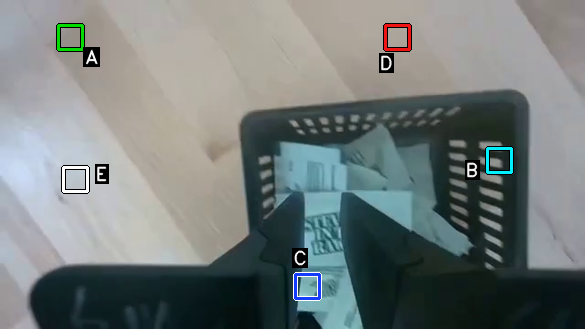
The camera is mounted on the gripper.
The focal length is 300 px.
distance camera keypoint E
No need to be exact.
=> 0.21 meters
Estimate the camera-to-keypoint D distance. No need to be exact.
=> 0.17 meters
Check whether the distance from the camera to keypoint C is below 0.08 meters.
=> No
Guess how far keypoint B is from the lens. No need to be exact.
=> 0.12 meters
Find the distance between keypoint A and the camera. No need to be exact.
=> 0.19 meters
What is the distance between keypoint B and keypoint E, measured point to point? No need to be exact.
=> 0.25 meters
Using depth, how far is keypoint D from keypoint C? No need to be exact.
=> 0.14 meters
